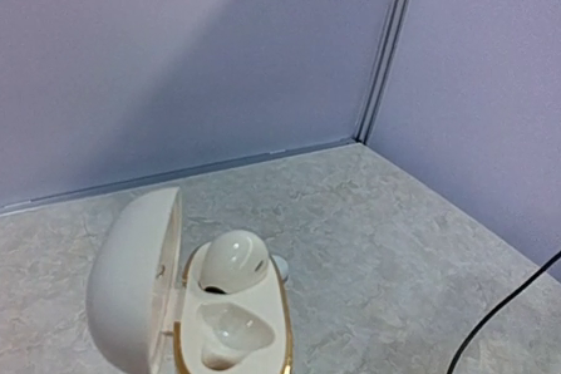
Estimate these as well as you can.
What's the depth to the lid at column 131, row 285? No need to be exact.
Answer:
0.07m from the camera.
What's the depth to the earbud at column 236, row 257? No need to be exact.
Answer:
0.09m from the camera.
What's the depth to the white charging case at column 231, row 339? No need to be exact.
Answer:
0.08m from the camera.
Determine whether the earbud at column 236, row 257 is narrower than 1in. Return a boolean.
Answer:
True
